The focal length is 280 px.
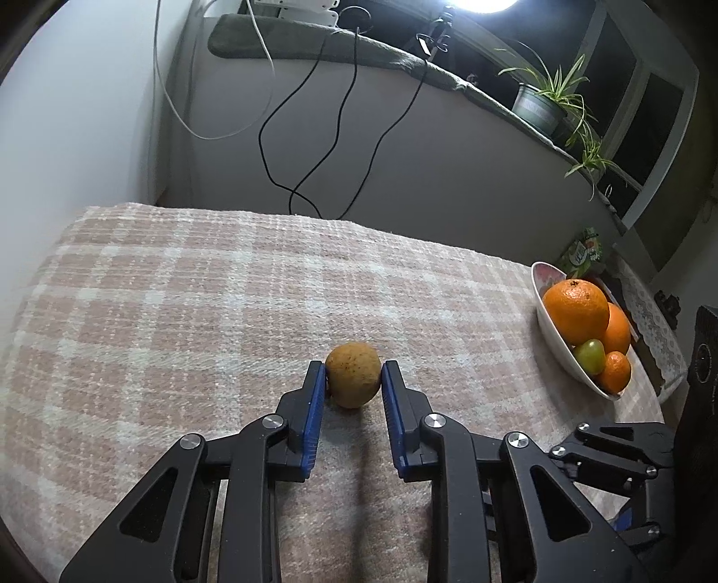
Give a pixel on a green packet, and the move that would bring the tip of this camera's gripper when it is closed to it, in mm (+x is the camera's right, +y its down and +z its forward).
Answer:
(584, 254), offset (810, -190, 580)

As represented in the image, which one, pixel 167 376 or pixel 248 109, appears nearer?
pixel 167 376

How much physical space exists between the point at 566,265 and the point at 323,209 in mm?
883

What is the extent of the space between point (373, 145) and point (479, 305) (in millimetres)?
351

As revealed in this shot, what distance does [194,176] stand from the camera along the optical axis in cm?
39.8

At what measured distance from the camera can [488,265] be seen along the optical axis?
0.278 meters

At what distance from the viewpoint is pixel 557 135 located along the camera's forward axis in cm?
47.7

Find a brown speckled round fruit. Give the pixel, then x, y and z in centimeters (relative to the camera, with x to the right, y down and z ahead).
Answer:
(352,375), at (0.0, 3.3, 11.4)

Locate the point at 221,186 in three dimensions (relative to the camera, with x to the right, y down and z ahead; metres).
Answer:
(-0.236, -0.200, 0.424)

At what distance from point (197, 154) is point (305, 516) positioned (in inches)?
19.94

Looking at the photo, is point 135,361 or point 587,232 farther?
point 587,232

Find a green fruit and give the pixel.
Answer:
[589, 355]

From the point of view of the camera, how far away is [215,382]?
112 mm

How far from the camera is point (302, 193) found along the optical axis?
464 mm

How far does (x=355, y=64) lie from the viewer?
309 mm

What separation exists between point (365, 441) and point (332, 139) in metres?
0.434

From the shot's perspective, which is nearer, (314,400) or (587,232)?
(314,400)

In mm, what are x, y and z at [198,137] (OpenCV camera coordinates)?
(-261, -268, 351)

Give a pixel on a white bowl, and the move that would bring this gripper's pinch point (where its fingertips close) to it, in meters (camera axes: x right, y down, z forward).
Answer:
(554, 345), offset (0.176, 0.007, 0.062)

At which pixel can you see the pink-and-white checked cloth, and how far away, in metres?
[202, 292], 0.140 metres

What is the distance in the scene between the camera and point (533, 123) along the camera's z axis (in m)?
0.472

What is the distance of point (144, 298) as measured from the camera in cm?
12.2
